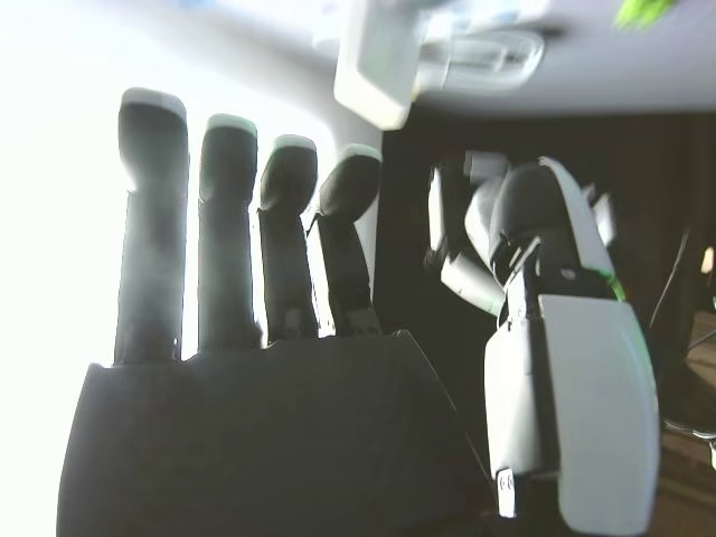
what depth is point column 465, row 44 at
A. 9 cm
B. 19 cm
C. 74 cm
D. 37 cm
D. 37 cm
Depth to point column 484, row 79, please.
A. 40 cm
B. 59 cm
A. 40 cm
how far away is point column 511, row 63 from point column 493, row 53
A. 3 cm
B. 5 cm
A. 3 cm
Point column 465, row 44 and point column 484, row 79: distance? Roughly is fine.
5 cm
